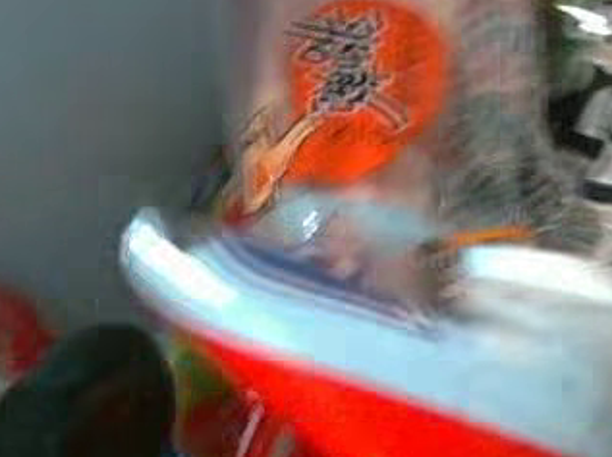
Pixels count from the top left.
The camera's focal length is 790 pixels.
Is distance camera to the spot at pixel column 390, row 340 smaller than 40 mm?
No.
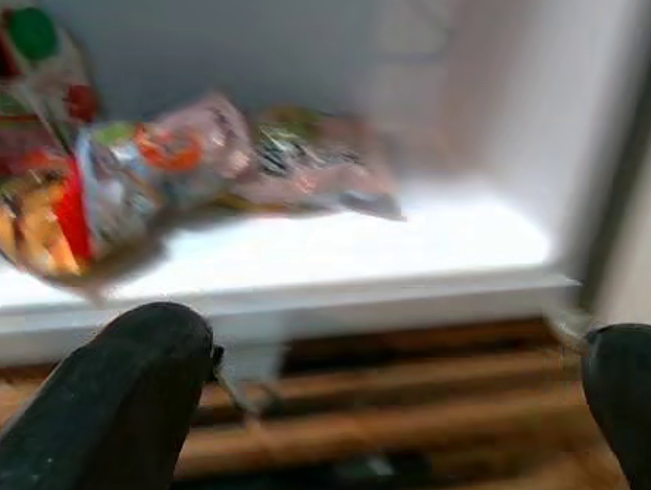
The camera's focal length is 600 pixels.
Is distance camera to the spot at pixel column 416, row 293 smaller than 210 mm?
No.
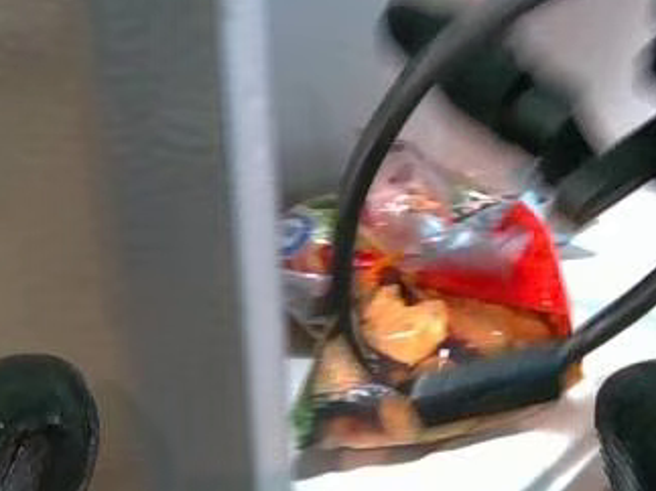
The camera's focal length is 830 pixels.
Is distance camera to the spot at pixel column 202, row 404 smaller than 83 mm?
No.
